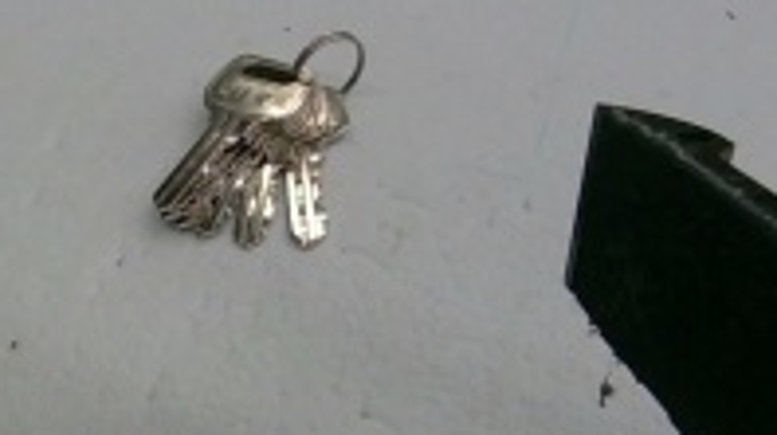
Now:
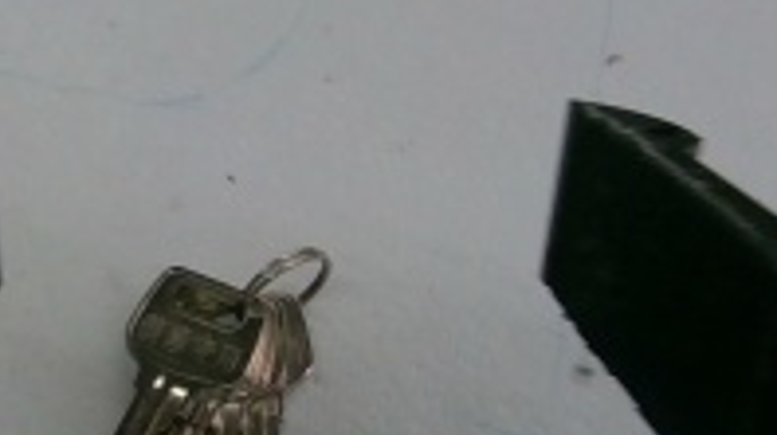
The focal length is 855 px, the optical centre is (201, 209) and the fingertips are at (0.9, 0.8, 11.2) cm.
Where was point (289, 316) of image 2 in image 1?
[329, 97]
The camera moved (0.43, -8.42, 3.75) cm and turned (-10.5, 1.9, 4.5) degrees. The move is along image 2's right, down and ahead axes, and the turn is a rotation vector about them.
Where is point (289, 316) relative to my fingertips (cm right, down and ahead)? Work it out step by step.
In image 1: (329, 97)
Lens distortion: small
Without the rotation = (329, 97) rotated by (10.5, -1.9, -4.5) degrees = (289, -76)
Parallax in y = -76 - 316 = -392 px
Pixels from centre = -76 - 209 = -285 px
Depth = (focal length * move down - pixels from centre * move ahead) / parallax = (855 * (-8.42) - (-285) * 3.75) / (-392) = (-7199.1 - (-1068.75)) / (-392) = -6130.35 / (-392) = 15.6 cm
Right of the camera = (x - centre x) * depth / focal length = (289 - 201) * 15.6 / 855 = 1.6 cm
Down from the camera = (y - centre y) * depth / focal length = (316 - 209) * 15.6 / 855 = 2.0 cm
Offset = (right, down, depth) - fingertips = (1.6, 2.0, 15.6) - (0.9, 0.8, 11.2) = (0.7, 1.2, 4.4) cm
Between the fingers? no
